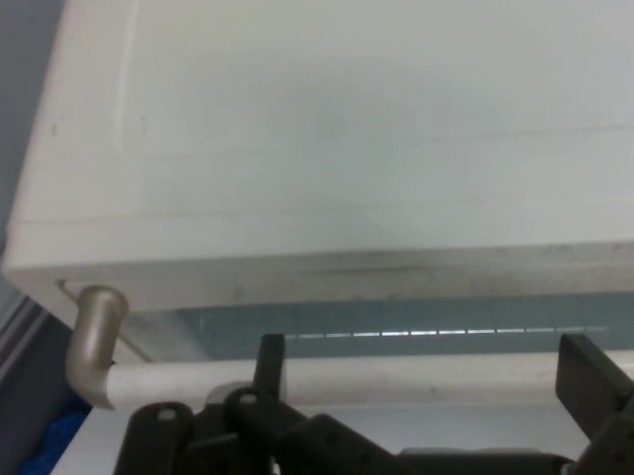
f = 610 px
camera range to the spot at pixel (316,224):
10.0 in.
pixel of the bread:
Not in the image.
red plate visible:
No.
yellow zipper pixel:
No yellow zipper visible.
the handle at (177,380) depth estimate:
9.6 in.
